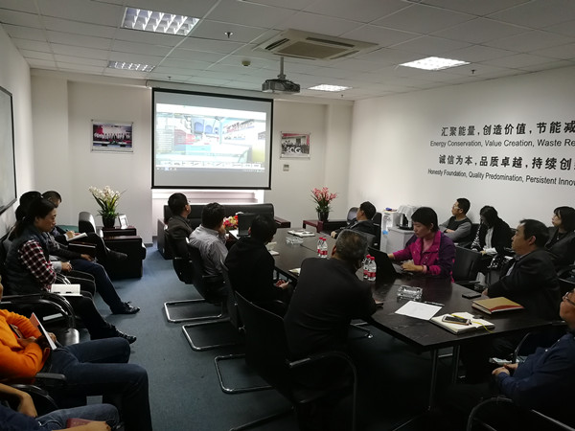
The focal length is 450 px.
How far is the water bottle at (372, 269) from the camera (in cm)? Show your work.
Endpoints: (372, 256), (372, 281)
True size ≈ 19.3 cm
Apparent size = 281 − 256 = 25 px
Distance = focal length × true size / apparent size = 450 × 19.3 / 25 = 347.4 cm
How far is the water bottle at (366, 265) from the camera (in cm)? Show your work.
Endpoints: (367, 254), (365, 279)
True size ≈ 18.2 cm
Apparent size = √((367 − 365)² + (279 − 254)²) = 25 px
Distance = focal length × true size / apparent size = 450 × 18.2 / 25 = 327.6 cm
